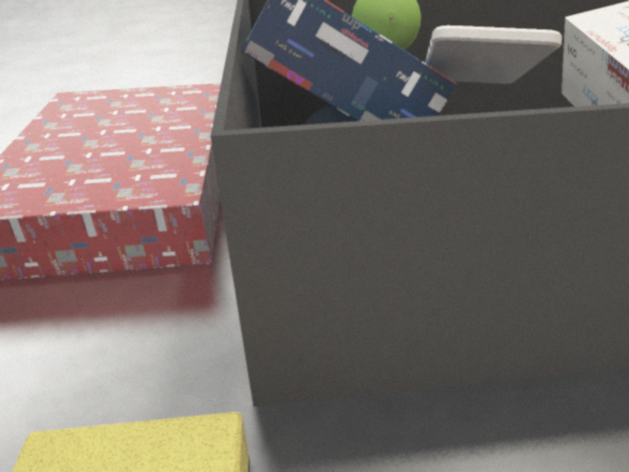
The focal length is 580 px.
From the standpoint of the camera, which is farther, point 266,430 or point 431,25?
point 431,25

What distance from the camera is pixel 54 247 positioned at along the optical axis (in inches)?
17.70

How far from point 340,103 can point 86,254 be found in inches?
8.94

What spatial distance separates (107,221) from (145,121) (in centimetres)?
17.9

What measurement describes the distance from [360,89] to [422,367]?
191mm

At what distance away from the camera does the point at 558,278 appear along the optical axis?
0.307 metres

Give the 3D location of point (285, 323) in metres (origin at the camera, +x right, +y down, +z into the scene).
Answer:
(-0.016, 0.047, 0.309)

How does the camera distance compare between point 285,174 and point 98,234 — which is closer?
point 285,174

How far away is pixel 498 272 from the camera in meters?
0.301

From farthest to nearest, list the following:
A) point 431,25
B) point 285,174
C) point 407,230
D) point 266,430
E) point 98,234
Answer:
point 431,25, point 98,234, point 266,430, point 407,230, point 285,174

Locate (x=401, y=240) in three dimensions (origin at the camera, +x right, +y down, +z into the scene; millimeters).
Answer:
(43, 2, 286)

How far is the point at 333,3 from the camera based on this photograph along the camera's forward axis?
59.9 centimetres

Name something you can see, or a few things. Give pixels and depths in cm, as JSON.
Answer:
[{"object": "box", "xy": [95, 188], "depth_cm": 46.6}, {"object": "phone", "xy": [489, 52], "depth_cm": 36.6}]

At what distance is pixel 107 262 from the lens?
0.460 m

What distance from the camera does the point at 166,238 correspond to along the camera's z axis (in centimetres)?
45.1

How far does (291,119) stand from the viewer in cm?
66.3

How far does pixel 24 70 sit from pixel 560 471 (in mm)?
964

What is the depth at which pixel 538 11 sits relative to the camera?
61.7 centimetres
